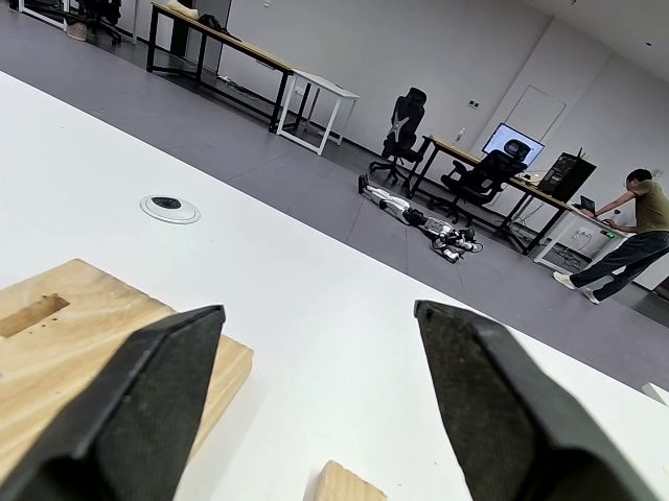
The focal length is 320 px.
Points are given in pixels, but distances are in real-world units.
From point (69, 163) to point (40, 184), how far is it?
0.053 meters

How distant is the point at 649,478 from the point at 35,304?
50.1cm

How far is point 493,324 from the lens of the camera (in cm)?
7.1

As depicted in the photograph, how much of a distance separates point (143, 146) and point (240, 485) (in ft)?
1.389

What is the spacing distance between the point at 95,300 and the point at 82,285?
0.014 metres

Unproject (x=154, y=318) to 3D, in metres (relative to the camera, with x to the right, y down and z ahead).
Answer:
(-0.103, 0.026, 0.185)

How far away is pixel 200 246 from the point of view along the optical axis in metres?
0.304

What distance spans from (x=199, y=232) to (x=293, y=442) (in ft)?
0.734

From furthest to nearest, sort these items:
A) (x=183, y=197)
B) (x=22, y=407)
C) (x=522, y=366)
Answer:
(x=183, y=197), (x=22, y=407), (x=522, y=366)

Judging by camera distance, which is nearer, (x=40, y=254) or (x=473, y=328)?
(x=473, y=328)

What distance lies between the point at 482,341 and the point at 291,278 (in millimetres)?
265

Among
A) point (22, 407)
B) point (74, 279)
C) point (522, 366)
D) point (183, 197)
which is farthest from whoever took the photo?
point (183, 197)

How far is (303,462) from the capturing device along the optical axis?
0.187m

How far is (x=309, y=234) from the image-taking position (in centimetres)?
40.2

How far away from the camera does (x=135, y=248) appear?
0.890ft

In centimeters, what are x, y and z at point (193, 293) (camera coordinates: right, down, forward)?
(-11.1, 1.5, 25.7)

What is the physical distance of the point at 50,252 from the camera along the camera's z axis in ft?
0.768

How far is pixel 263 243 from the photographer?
1.142 feet

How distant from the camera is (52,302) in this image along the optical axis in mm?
172

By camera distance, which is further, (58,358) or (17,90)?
(17,90)

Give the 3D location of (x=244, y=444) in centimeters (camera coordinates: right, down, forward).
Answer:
(-4.9, 9.7, 18.1)

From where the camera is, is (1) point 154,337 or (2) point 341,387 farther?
(2) point 341,387

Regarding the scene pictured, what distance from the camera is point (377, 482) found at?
0.192 m
